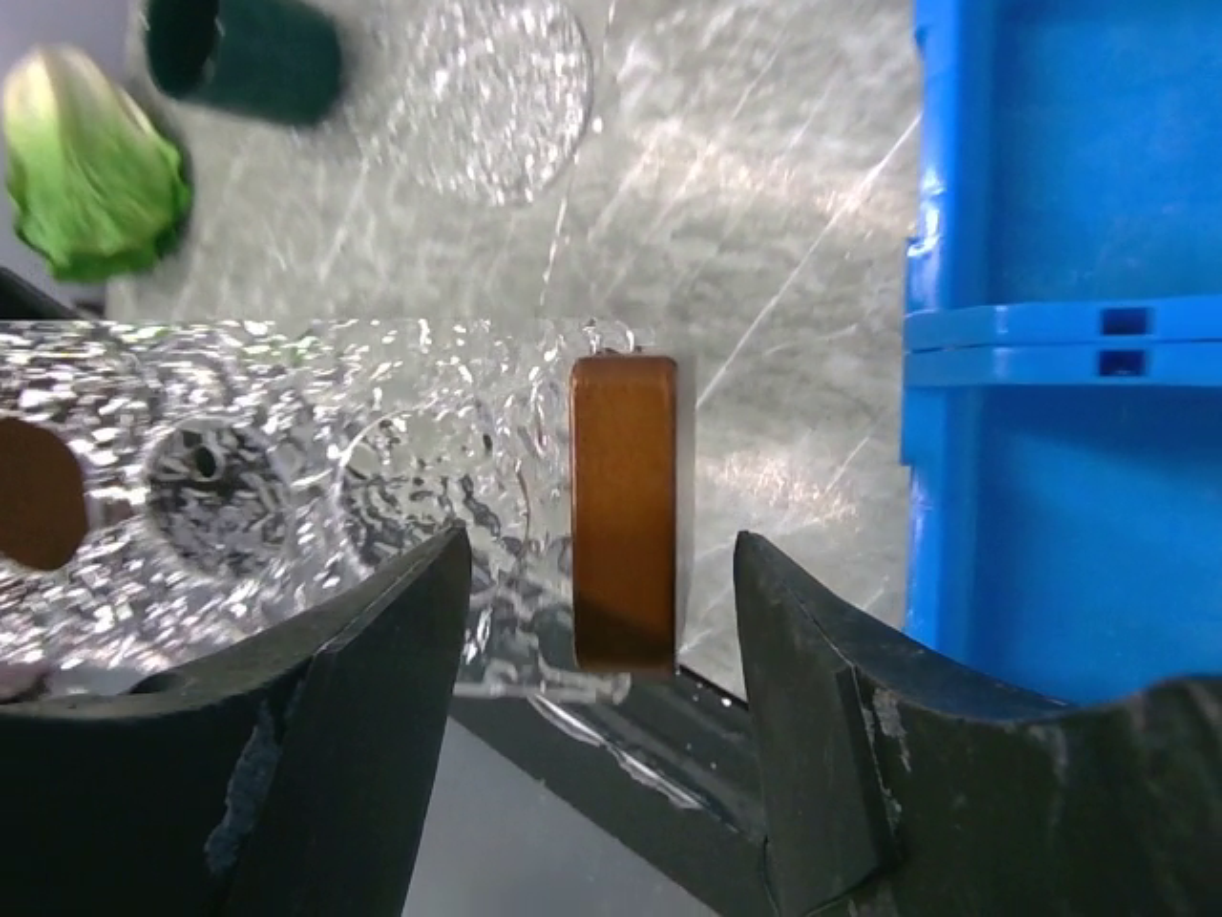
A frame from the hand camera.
End to end, the brown block at (625,400) spans about 56 millimetres.
Out of the brown block at (625,400) and the two-part blue bin at (1062,325), the one further from the camera is the two-part blue bin.
In reality, the brown block at (625,400) is 19 millimetres wide.
